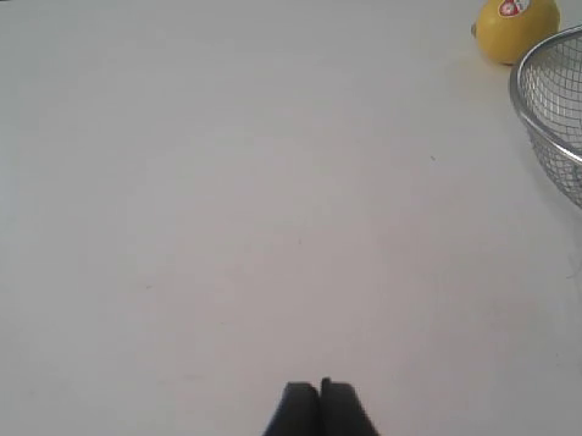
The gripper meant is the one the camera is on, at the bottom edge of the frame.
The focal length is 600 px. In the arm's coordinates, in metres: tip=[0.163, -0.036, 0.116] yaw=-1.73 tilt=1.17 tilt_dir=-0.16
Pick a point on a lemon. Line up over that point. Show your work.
Lemon: at (514, 25)
Spot straight below the gripper: below the image
Error right in the image ≈ 0.151 m
Error up in the image ≈ 0.390 m
Image right, in the arm's axes = (cos(yaw), sin(yaw)) = (cos(-1.73), sin(-1.73)) = (-0.159, -0.987)
Image up, in the arm's axes = (-sin(yaw), cos(yaw)) = (0.987, -0.159)
Move = error right * image right + error up * image up = 0.151 * (-0.159, -0.987) + 0.390 * (0.987, -0.159) = (0.361, -0.211) m
Goal = tip + move = (0.163, -0.036) + (0.361, -0.211) = (0.524, -0.247) m
Length of the move = sqrt(0.361^2 + (-0.211)^2) = 0.418 m
Already lined up (within 0.02 m)? 0.418 >= 0.02, so no
